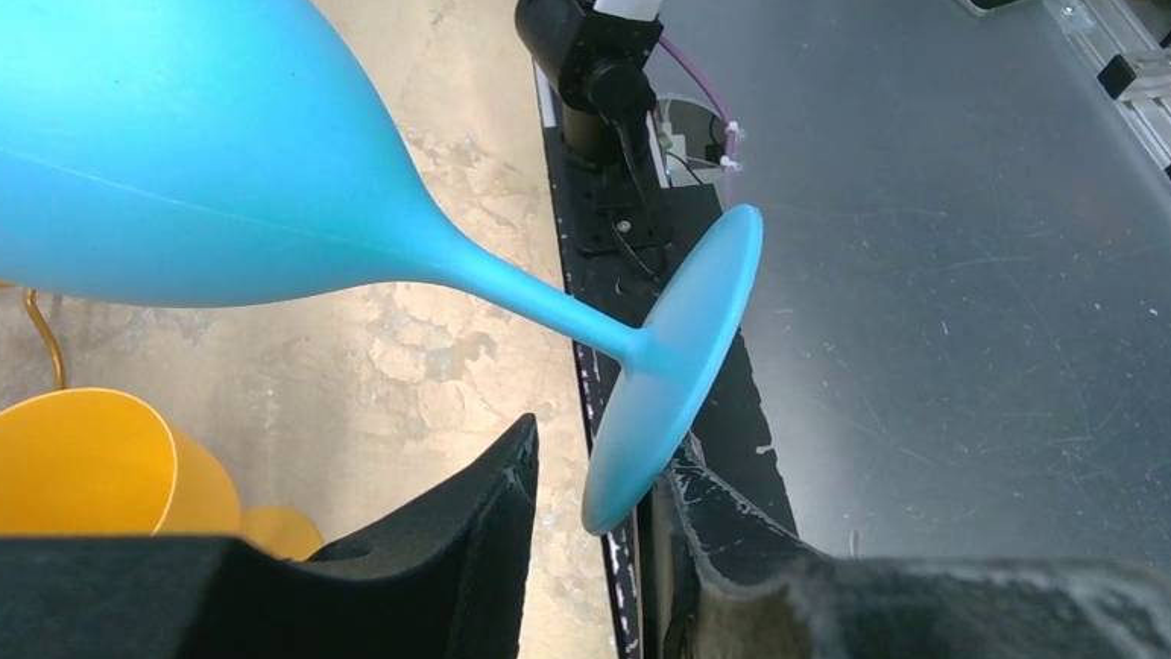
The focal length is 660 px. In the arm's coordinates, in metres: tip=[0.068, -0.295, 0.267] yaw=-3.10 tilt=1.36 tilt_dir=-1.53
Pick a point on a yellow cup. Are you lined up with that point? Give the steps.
Yellow cup: pixel (93, 469)
Where the gripper would land if lowered straight down: (604, 590)
Offset right in the image ≈ -0.212 m
Offset up in the image ≈ 0.028 m
Image right, in the arm's axes = (cos(yaw), sin(yaw)) = (cos(-3.10), sin(-3.10)) = (-0.999, -0.042)
Image up, in the arm's axes = (-sin(yaw), cos(yaw)) = (0.042, -0.999)
Move = offset right × image right + offset up × image up = -0.212 × (-0.999, -0.042) + 0.028 × (0.042, -0.999) = (0.213, -0.019) m
Goal = tip + move = (0.068, -0.295) + (0.213, -0.019) = (0.281, -0.314) m
Distance to move = √(0.213² + (-0.019)²) = 0.214 m
Lined up (within 0.02 m)? 0.214 ≥ 0.02, so no
